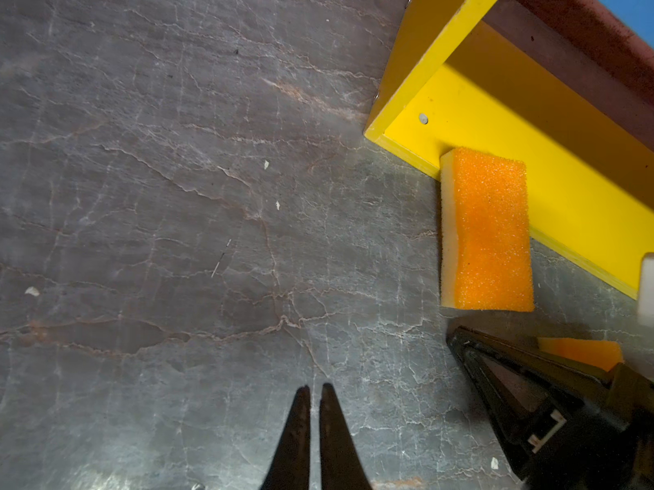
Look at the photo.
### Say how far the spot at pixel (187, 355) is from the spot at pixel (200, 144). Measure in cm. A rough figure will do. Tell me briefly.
Estimated: 12 cm.

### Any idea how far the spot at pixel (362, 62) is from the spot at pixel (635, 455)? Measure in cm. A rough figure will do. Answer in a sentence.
It's about 29 cm.

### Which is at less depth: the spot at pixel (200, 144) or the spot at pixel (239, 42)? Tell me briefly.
Should be the spot at pixel (200, 144).

